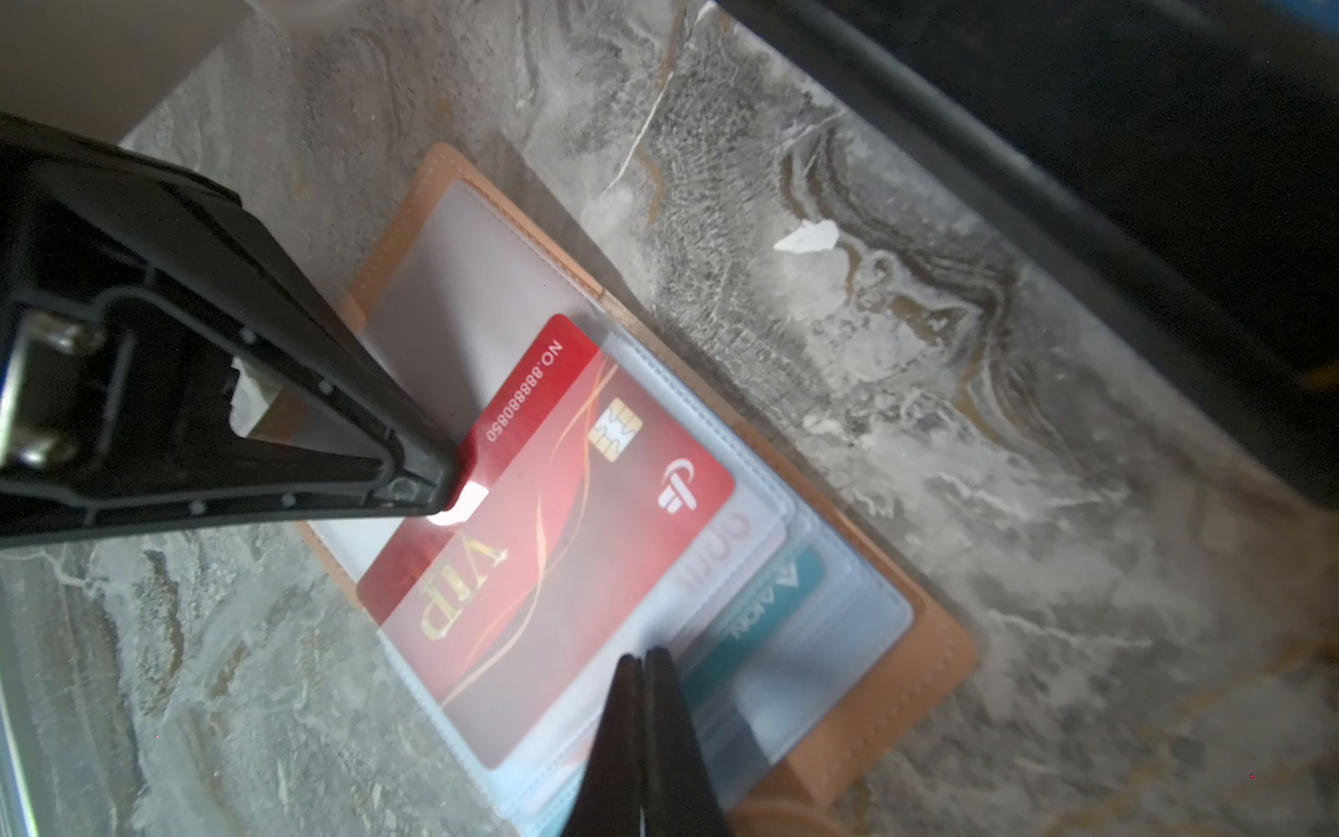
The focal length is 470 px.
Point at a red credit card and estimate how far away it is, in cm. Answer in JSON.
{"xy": [607, 489], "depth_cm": 10.0}
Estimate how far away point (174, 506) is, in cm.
9.5
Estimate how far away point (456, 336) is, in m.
0.122
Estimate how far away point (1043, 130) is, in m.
0.060
